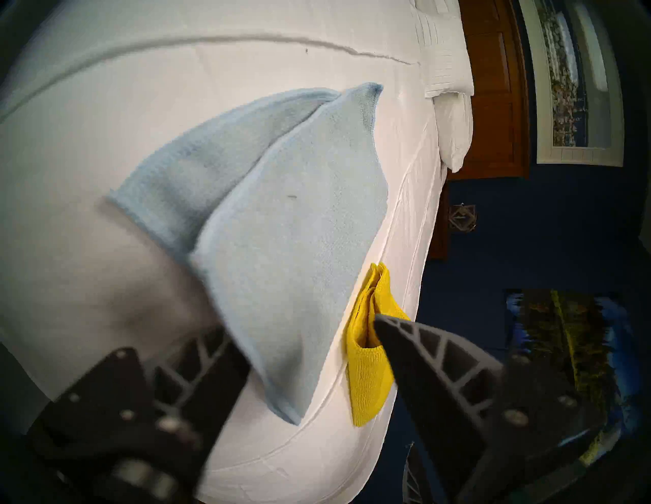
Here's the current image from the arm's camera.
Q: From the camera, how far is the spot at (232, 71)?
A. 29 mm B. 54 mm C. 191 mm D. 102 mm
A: D. 102 mm
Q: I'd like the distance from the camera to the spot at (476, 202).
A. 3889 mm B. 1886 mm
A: B. 1886 mm
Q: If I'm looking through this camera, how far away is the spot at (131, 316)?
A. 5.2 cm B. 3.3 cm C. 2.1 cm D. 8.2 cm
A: D. 8.2 cm
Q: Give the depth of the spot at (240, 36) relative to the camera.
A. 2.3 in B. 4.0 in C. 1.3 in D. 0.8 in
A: B. 4.0 in
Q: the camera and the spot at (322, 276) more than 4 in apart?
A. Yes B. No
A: A. Yes
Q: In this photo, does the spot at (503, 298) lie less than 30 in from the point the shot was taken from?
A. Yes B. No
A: B. No
